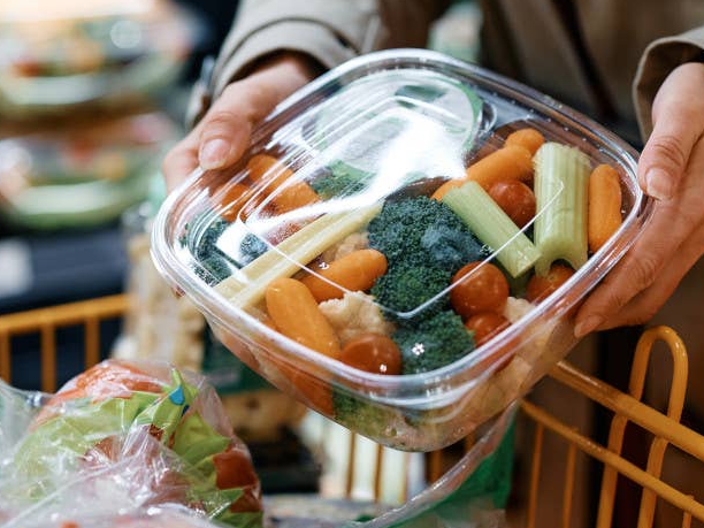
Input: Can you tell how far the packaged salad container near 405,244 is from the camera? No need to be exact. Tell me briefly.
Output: 97 cm or so.
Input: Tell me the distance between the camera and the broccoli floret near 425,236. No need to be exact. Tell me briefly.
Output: I'd say 97 cm.
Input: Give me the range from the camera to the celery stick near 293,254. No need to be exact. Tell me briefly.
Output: About 98 cm.
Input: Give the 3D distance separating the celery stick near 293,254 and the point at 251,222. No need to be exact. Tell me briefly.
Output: 5 cm
